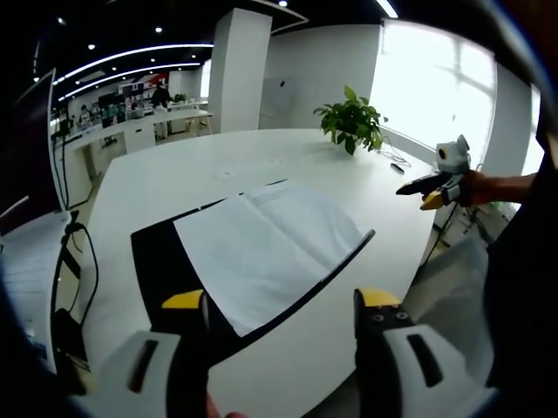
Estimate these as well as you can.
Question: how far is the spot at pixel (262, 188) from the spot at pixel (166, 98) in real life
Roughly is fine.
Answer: 180 inches

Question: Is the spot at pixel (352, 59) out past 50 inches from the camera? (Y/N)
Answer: Y

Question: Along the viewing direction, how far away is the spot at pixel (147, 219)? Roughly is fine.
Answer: 14 inches

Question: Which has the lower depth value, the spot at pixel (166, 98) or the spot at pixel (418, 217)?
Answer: the spot at pixel (418, 217)

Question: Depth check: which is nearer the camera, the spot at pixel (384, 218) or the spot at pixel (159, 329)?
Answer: the spot at pixel (159, 329)

